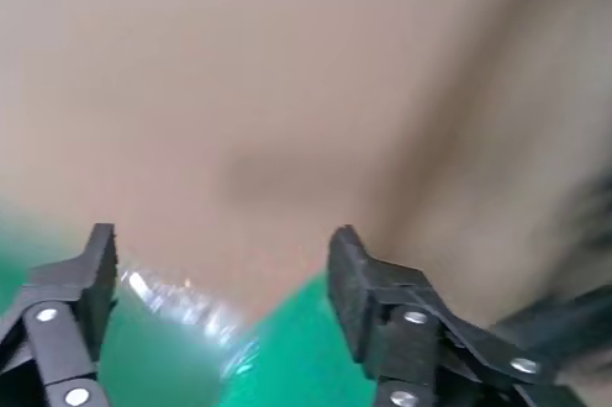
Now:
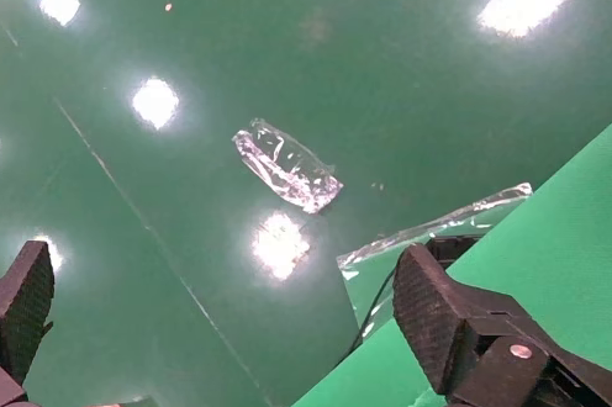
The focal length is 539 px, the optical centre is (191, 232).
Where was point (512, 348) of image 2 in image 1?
on the gripper
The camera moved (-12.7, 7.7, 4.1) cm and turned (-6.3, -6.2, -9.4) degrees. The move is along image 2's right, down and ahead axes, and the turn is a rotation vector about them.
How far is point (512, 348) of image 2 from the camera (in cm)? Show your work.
Same point in image 1: it moves with the camera, so can't triangulate
Depth ≈ 10.3 cm
